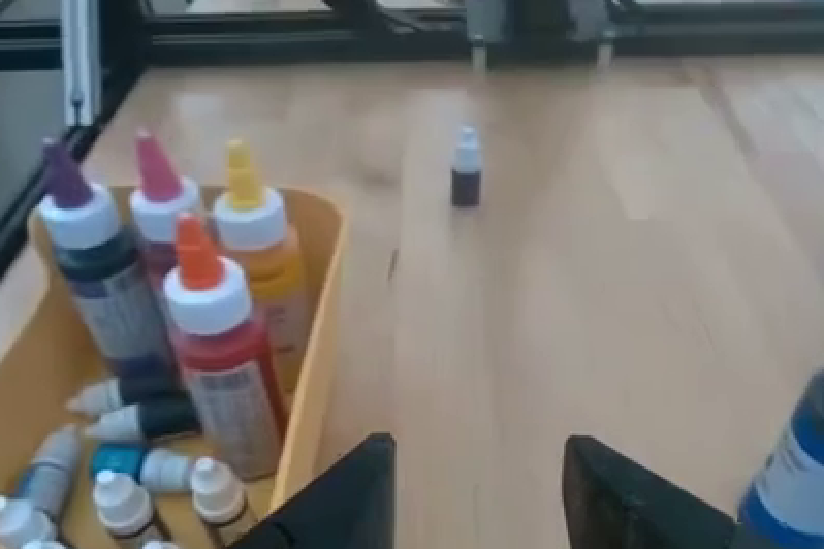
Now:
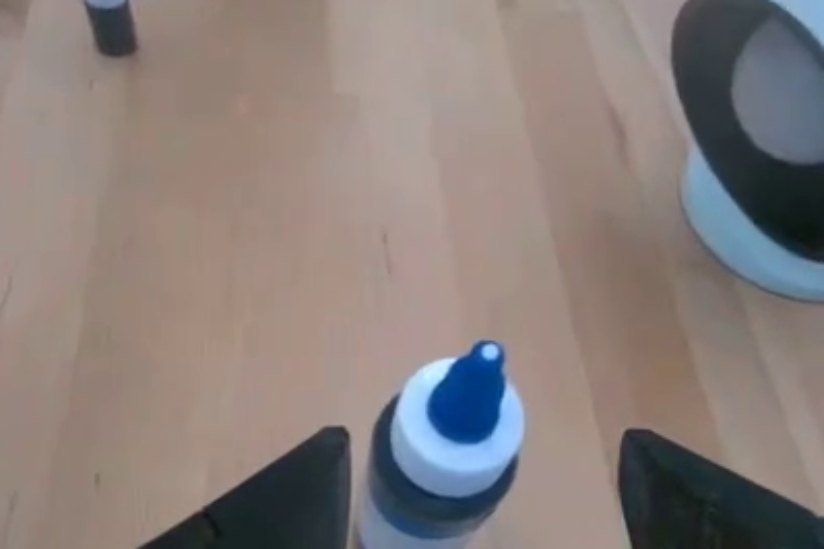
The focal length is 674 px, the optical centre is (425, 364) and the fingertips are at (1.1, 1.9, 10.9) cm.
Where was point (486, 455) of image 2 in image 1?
out of view
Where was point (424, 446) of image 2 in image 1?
out of view
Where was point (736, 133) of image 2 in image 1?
out of view
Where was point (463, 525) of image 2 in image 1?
out of view
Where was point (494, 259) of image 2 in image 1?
[791, 325]
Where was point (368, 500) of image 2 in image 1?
[793, 445]
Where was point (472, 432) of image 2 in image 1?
out of view
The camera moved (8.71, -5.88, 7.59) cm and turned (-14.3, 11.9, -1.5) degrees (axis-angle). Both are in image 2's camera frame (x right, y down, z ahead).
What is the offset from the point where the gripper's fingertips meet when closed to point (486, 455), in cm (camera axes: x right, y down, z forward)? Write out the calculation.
Match in image 1: out of view, so can't triangulate
Depth ≈ 13.5 cm
Right of the camera = (x − centre x) × depth ÷ focal length = (486 − 425) × 13.5 ÷ 674 = 1.2 cm
Down from the camera = (y − centre y) × depth ÷ focal length = (455 − 364) × 13.5 ÷ 674 = 1.8 cm
From the fingertips = (right, down, depth) − fingertips = (1.2, 1.8, 13.5) − (1.1, 1.9, 10.9) = (0.1, -0.1, 2.6) cm
Would closing now pinch that exact spot? no
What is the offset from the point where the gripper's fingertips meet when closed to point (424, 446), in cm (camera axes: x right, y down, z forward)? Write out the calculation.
Match in image 1: out of view, so can't triangulate
Depth ≈ 13.5 cm
Right of the camera = (x − centre x) × depth ÷ focal length = (424 − 425) × 13.5 ÷ 674 = 0.0 cm
Down from the camera = (y − centre y) × depth ÷ focal length = (446 − 364) × 13.5 ÷ 674 = 1.6 cm
From the fingertips = (right, down, depth) − fingertips = (0.0, 1.6, 13.5) − (1.1, 1.9, 10.9) = (-1.1, -0.3, 2.6) cm
Would closing now pinch that exact spot? no
